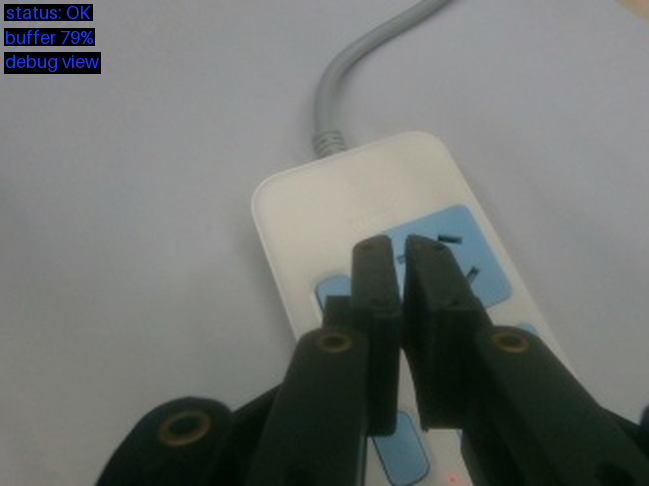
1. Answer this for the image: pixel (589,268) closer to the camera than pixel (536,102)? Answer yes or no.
Yes.
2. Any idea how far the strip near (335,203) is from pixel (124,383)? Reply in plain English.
It's about 9.3 cm.
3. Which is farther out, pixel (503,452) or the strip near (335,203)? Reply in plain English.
The strip near (335,203) is deeper.
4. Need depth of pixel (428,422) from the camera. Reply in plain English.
Close to 7.7 cm.
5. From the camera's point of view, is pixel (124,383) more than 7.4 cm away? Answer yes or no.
Yes.
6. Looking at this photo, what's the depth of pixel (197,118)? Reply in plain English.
Maybe 19.2 cm.
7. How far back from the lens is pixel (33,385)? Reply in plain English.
Looks like 15.3 cm.
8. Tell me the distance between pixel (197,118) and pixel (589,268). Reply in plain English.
Looks like 17.1 cm.
